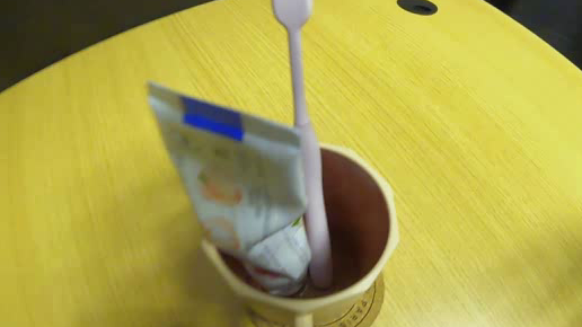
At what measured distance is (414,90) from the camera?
32.6 cm

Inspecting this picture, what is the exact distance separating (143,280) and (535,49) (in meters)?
0.53

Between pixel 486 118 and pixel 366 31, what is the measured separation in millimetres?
176

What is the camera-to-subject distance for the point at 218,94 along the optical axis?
1.063ft

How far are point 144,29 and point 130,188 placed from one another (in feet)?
0.82

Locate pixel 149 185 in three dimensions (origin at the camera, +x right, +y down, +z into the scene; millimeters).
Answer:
(-112, 18, 269)

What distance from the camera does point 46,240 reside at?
9.49 inches

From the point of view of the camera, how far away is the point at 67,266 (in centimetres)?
22.9

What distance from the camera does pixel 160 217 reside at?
9.96 inches

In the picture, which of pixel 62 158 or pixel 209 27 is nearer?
pixel 62 158

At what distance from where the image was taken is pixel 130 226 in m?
0.25

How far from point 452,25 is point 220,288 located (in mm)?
429

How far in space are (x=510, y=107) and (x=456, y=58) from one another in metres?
0.09

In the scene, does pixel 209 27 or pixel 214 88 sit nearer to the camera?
pixel 214 88

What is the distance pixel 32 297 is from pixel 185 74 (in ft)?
0.89

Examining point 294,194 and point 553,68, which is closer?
point 294,194

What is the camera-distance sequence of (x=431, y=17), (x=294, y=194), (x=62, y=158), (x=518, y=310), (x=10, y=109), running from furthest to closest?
(x=431, y=17)
(x=10, y=109)
(x=62, y=158)
(x=518, y=310)
(x=294, y=194)

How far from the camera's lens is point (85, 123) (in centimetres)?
31.1

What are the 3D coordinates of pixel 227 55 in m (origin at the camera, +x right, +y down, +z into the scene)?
(-0.066, -0.128, 0.358)

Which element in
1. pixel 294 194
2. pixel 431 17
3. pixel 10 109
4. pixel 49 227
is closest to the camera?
pixel 294 194

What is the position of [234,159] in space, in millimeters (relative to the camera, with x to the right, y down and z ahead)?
(-15, -1, 93)

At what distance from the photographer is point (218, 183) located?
4.14 inches

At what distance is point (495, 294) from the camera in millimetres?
209
